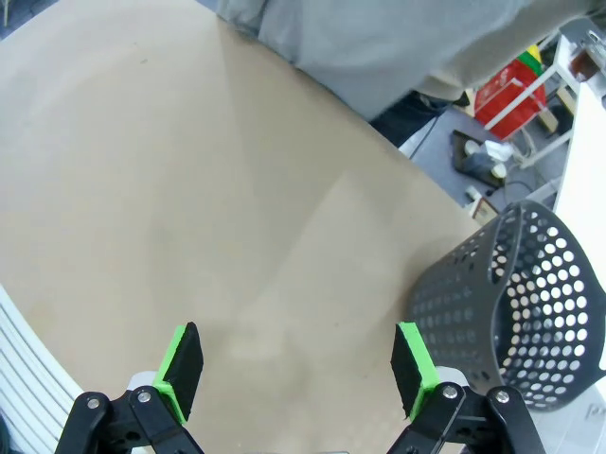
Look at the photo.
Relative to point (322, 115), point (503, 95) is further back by 45.4 inches.
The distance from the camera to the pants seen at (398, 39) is 16.0 inches.
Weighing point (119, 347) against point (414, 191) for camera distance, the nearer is point (119, 347).
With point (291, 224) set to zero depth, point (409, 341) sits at -13.8 inches.
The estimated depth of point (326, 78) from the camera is 21.4 inches.
